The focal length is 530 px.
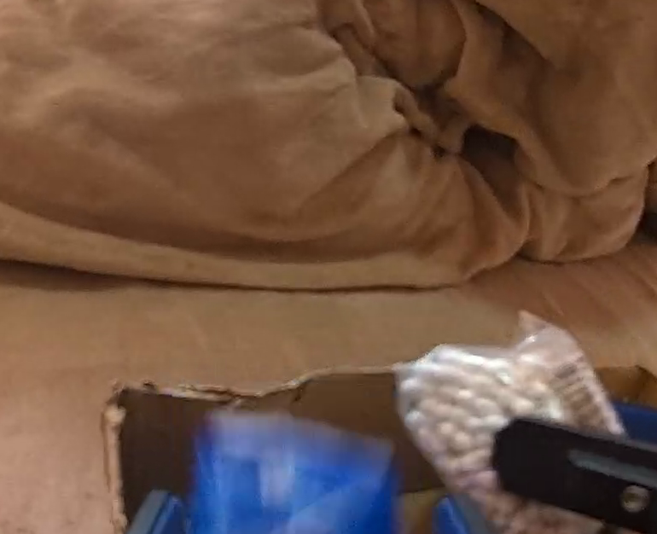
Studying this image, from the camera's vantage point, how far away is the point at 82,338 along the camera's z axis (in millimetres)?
243

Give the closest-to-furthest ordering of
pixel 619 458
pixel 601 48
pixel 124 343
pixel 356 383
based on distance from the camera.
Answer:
pixel 619 458
pixel 356 383
pixel 124 343
pixel 601 48

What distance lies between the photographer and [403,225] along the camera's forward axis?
0.354m

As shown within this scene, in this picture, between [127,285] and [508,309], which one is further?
[508,309]

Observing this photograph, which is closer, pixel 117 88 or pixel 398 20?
pixel 117 88

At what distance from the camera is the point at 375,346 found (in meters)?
0.298

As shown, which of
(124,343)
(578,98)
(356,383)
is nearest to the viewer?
(356,383)

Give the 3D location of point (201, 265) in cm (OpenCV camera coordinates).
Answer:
(-7.3, -0.2, 29.9)

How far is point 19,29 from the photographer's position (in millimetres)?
242

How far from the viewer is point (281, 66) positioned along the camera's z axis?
0.892ft

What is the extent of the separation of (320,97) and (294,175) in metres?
0.047

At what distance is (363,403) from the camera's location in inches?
6.66

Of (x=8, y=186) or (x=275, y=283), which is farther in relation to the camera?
(x=275, y=283)

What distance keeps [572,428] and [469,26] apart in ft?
0.946

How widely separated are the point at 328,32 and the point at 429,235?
157 millimetres

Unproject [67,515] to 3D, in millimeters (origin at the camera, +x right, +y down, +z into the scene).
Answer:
(-98, 88, 161)

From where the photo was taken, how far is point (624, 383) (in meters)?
0.228

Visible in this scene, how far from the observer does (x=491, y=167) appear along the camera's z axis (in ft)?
1.314

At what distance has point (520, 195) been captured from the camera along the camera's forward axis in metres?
0.394

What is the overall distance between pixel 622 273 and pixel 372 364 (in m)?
0.388

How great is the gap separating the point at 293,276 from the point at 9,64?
214 millimetres

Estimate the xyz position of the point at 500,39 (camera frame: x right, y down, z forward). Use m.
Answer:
(0.115, -0.159, 0.320)

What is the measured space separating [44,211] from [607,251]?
529mm
